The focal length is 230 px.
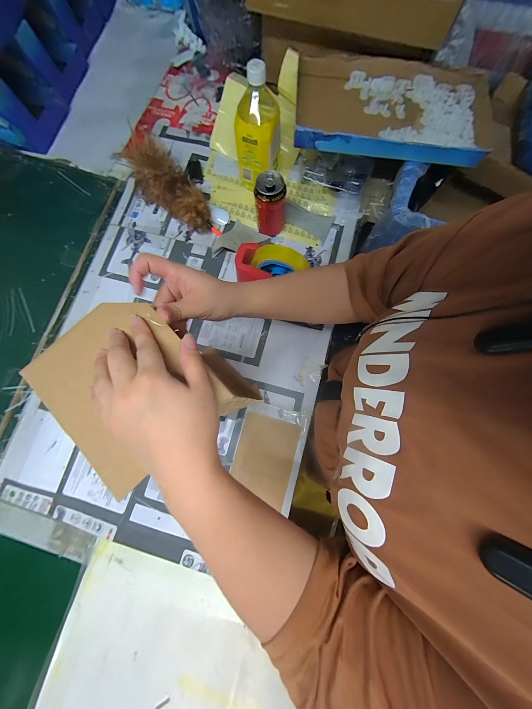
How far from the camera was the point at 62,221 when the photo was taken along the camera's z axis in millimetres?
574

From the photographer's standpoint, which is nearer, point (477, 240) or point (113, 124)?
point (477, 240)

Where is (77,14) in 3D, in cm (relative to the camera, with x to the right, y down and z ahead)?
(-56.0, -100.7, 69.4)

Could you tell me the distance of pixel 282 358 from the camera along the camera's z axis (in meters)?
0.496

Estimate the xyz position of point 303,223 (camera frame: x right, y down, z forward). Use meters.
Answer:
(0.087, -0.308, 0.551)

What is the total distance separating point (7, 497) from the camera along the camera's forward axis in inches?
17.75

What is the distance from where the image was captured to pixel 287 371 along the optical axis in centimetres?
48.9

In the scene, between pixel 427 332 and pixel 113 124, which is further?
pixel 113 124

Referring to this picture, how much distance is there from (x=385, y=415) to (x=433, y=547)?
8.4 cm

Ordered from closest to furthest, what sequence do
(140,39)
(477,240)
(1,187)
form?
(477,240)
(1,187)
(140,39)

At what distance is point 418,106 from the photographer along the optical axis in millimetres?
479

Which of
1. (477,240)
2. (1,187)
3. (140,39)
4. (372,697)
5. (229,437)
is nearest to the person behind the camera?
(372,697)

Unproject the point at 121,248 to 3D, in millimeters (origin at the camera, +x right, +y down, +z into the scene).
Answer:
(-344, -251, 557)

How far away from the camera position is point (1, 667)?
83.1 cm

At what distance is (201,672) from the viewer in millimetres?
406

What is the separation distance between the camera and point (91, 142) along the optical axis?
0.624 meters

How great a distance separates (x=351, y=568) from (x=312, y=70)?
812mm

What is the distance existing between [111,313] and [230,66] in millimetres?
833

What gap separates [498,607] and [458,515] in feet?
0.124

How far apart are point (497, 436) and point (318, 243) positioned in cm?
50.8

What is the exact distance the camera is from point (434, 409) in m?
0.165

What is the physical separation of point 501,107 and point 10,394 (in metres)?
1.499
